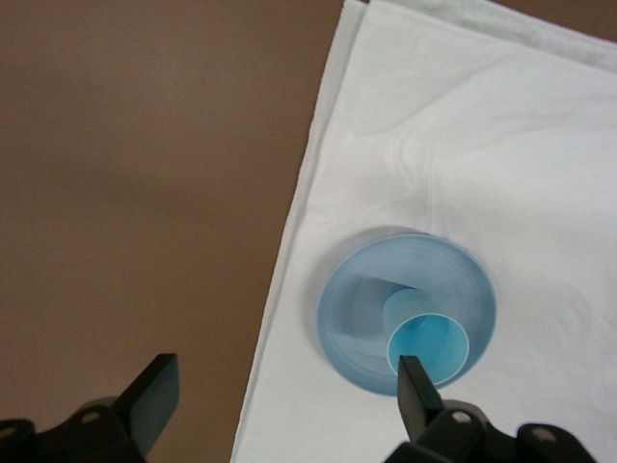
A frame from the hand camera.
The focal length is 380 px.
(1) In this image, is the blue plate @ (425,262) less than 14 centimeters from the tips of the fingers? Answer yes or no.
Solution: no
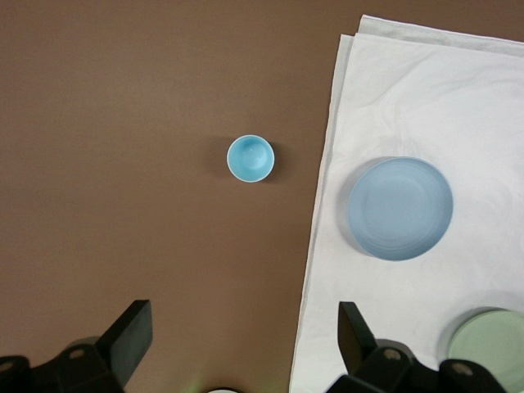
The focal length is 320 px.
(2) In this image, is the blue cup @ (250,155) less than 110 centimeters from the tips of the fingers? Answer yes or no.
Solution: yes
